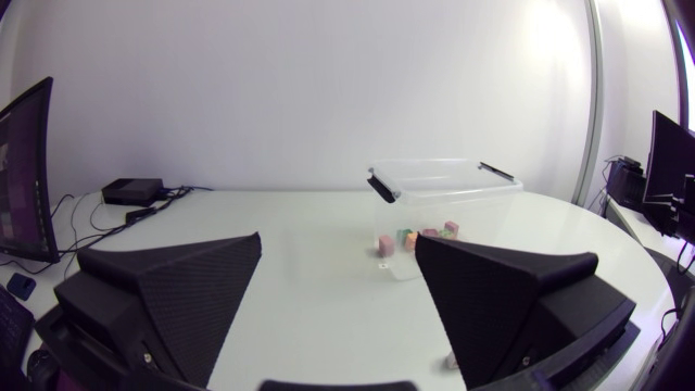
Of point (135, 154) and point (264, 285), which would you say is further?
point (135, 154)

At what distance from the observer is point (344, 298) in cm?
36.7

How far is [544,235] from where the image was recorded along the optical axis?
19.94 inches

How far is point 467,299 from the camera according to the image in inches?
2.47

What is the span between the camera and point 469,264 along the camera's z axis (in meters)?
0.06

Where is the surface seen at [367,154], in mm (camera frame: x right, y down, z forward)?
(96, -71, 780)

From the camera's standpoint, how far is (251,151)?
745 millimetres

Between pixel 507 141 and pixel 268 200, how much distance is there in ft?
2.99

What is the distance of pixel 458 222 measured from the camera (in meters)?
0.37

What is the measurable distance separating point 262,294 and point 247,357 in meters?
0.13

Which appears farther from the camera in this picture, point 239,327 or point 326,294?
point 326,294

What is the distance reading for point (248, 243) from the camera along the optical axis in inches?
3.54

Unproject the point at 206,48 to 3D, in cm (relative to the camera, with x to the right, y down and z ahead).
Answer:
(-40.9, -40.4, 61.7)

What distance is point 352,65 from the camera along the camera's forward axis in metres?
0.68

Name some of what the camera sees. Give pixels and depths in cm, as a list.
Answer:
- container [466,202]: 34.8 cm

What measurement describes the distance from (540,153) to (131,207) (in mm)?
1623

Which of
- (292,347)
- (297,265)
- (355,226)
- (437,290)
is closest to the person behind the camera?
(437,290)

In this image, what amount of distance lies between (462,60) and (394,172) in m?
0.53
